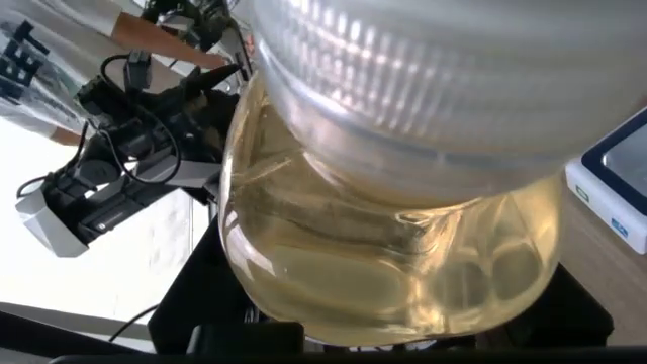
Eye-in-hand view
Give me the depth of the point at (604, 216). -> 307 mm
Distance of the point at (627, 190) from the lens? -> 289 mm
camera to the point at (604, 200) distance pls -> 296 mm
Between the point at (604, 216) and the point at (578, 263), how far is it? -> 55 mm
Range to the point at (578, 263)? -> 330 mm
